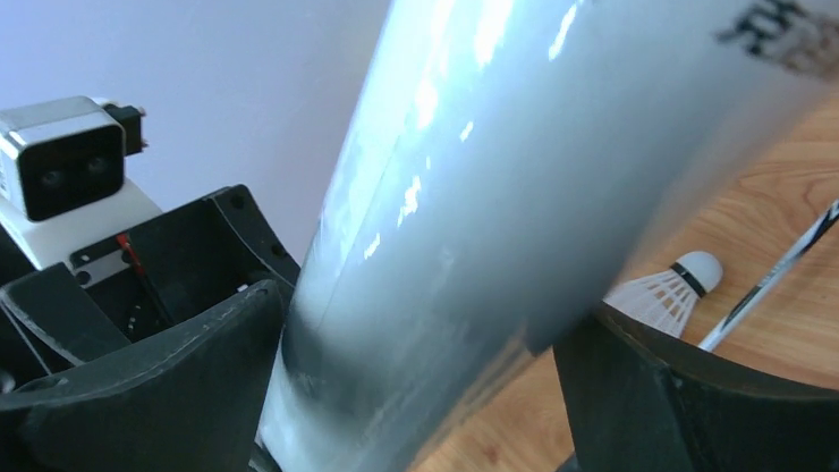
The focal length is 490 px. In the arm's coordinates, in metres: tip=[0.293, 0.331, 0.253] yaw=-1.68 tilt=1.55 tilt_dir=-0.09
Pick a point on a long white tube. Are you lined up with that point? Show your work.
Long white tube: pixel (579, 90)
Going straight down, the gripper lands at: (777, 424)
Offset right in the picture ≈ 0.088 m (measured parallel to the ground, though from here the point appears left of the landing spot)
Offset up in the picture ≈ -0.021 m (measured parallel to the ground, though from here the point appears above the landing spot)
Picture right, in the arm's axes = (cos(yaw), sin(yaw)) = (cos(-1.68), sin(-1.68)) = (-0.109, -0.994)
Picture up, in the arm's axes = (-sin(yaw), cos(yaw)) = (0.994, -0.109)
Move = offset right · picture right + offset up · picture up = 0.088 · (-0.109, -0.994) + (-0.021) · (0.994, -0.109) = (-0.030, -0.085) m
Goal = tip + move = (0.293, 0.331) + (-0.030, -0.085) = (0.263, 0.246) m
Length of the move = √((-0.030)² + (-0.085)²) = 0.090 m
Lined up (within 0.02 m)? 0.090 ≥ 0.02, so no
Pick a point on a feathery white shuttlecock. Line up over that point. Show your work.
Feathery white shuttlecock: pixel (657, 297)
Going straight down, the gripper lands at: (777, 424)
Offset right in the picture ≈ -0.020 m
Offset up in the picture ≈ 0.074 m
Picture right, in the arm's axes = (cos(yaw), sin(yaw)) = (cos(-1.68), sin(-1.68)) = (-0.109, -0.994)
Picture up, in the arm's axes = (-sin(yaw), cos(yaw)) = (0.994, -0.109)
Move = offset right · picture right + offset up · picture up = -0.020 · (-0.109, -0.994) + 0.074 · (0.994, -0.109) = (0.076, 0.012) m
Goal = tip + move = (0.293, 0.331) + (0.076, 0.012) = (0.369, 0.343) m
Length of the move = √(0.076² + 0.012²) = 0.077 m
Lined up before the move (within 0.02 m)? 0.077 ≥ 0.02, so no
